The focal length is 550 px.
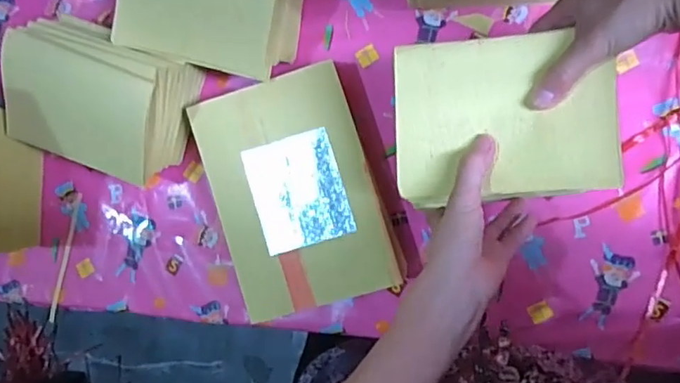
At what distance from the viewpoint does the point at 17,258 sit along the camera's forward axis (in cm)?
62.7

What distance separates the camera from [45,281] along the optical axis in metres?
0.630

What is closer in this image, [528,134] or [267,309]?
[528,134]

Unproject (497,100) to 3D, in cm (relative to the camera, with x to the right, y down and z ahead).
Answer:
(12.2, -7.1, 42.9)

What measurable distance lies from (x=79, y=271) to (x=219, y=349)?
0.858m

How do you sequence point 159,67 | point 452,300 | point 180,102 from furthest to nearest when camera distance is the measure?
1. point 180,102
2. point 159,67
3. point 452,300

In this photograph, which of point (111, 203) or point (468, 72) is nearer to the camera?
point (468, 72)

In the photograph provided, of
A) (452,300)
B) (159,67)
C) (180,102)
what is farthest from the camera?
(180,102)

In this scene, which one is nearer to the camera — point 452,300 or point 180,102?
point 452,300

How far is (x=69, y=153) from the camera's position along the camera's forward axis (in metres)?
0.566

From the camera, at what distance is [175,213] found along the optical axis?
2.000 ft

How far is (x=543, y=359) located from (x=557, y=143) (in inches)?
8.31

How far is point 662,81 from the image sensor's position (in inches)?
21.11

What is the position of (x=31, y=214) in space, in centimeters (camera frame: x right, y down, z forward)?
(-34.9, 2.6, 60.8)

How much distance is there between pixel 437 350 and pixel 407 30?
1.083 ft

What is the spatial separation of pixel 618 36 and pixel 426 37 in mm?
216

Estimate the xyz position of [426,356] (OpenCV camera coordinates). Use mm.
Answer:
(59, 112, 381)

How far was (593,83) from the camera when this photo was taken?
1.375 ft

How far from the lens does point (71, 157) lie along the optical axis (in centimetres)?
57.0

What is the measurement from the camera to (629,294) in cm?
54.9

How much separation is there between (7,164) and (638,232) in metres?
0.645

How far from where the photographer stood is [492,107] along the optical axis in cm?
43.1

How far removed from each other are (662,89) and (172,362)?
1287 mm
